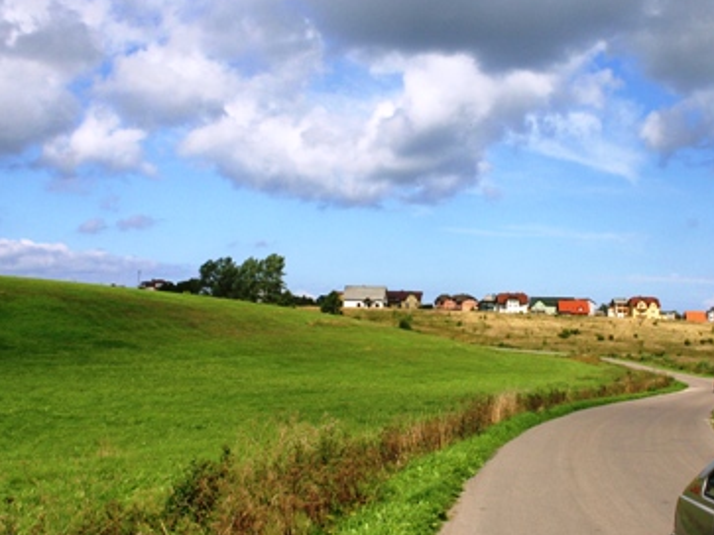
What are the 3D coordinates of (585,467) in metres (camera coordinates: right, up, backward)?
(4.20, -3.68, -16.36)

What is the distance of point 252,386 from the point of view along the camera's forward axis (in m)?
39.3

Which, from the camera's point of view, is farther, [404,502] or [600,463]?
[600,463]

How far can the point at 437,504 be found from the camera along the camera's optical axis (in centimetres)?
1132

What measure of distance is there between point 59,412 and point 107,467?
11.1 metres

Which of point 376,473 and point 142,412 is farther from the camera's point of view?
point 142,412

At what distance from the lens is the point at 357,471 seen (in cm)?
1303

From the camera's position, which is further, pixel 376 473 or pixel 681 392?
pixel 681 392

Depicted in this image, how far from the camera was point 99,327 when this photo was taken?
2233 inches

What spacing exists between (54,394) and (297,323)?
143 feet

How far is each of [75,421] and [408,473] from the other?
15554 millimetres

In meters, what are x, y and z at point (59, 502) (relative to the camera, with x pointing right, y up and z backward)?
(-4.48, -3.56, -13.73)

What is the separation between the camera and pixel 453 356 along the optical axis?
66.5 m

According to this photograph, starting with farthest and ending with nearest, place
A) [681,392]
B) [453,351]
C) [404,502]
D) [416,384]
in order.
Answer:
1. [453,351]
2. [681,392]
3. [416,384]
4. [404,502]

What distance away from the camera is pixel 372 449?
51.6 ft

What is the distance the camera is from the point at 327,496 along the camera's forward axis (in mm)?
11238

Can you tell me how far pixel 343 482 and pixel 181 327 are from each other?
52.3m

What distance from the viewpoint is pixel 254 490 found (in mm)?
10442

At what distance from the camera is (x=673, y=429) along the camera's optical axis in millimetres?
26281

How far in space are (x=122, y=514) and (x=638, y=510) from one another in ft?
21.5

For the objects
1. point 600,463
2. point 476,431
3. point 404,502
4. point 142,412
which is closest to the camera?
point 404,502

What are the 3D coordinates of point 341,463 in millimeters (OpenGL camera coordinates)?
(-225, -2852, -13063)

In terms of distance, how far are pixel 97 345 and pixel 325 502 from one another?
138ft
